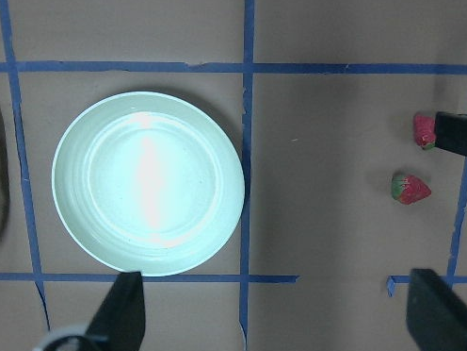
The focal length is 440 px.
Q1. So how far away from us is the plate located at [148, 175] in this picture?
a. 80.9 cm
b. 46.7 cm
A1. b

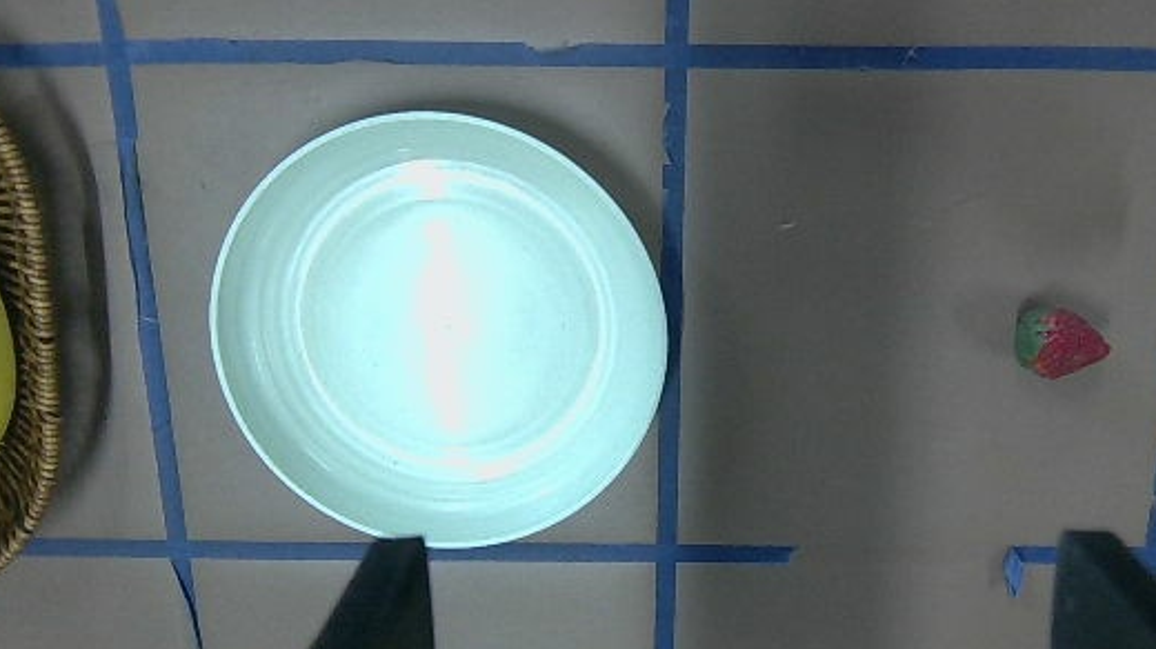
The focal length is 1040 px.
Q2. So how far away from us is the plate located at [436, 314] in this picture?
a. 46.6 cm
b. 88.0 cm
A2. a

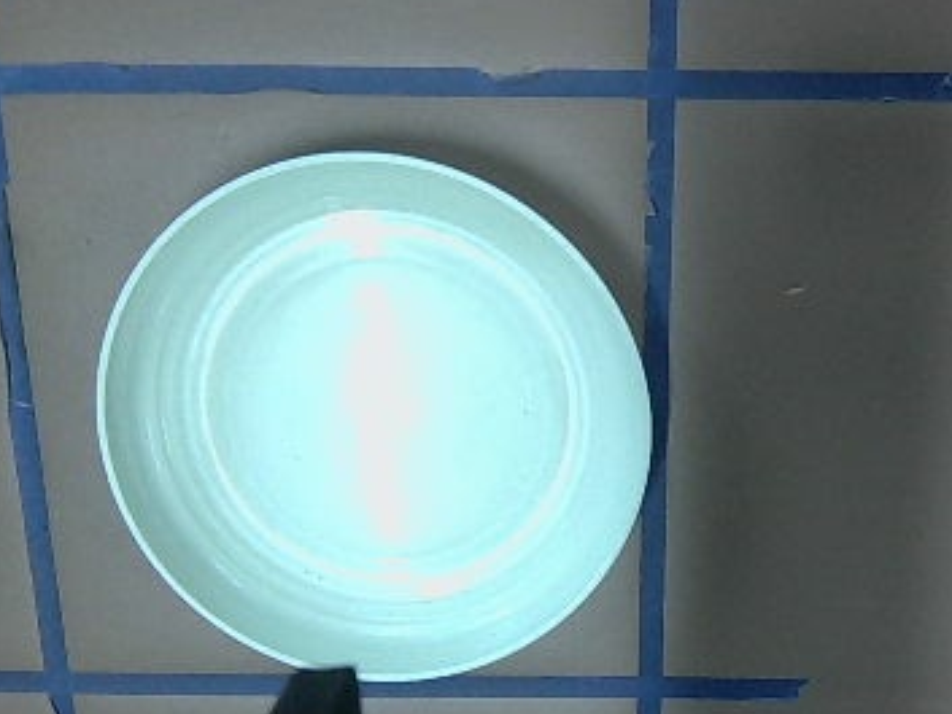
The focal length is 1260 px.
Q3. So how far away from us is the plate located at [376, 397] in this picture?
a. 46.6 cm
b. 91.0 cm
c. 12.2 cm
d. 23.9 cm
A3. a

